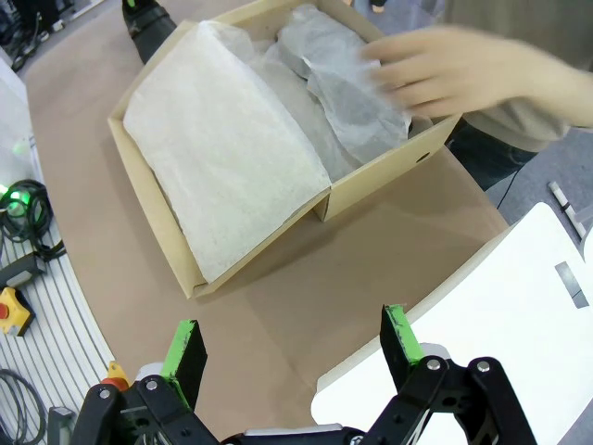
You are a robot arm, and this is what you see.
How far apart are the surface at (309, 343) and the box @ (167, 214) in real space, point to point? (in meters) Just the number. 0.267
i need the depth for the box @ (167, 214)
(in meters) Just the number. 0.459
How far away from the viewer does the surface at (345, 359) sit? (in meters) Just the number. 0.406
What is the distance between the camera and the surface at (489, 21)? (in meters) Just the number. 0.371
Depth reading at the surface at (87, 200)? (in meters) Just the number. 0.475
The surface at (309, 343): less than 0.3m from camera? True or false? False
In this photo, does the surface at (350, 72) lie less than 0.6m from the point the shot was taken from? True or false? True
